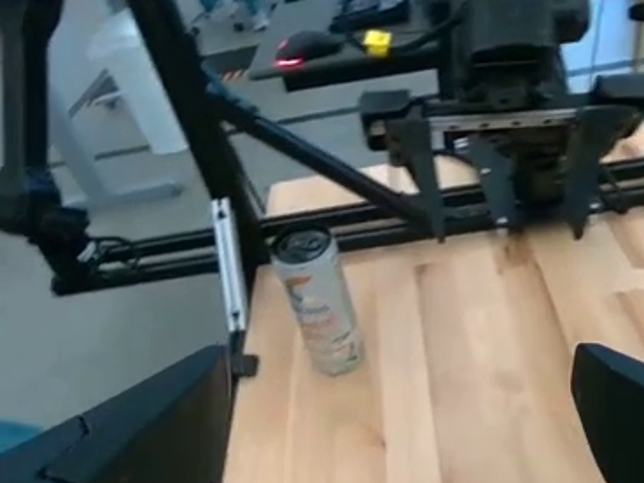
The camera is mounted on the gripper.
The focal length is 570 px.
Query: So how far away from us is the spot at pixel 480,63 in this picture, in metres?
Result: Maybe 0.34 m.
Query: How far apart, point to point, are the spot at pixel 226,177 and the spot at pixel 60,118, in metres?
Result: Just about 2.03 m.
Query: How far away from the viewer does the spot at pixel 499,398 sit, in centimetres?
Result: 50 cm from the camera.
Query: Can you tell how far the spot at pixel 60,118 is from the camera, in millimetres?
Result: About 2384 mm.
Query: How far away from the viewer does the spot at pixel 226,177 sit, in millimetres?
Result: Its depth is about 649 mm.
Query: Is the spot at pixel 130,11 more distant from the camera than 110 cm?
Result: Nope
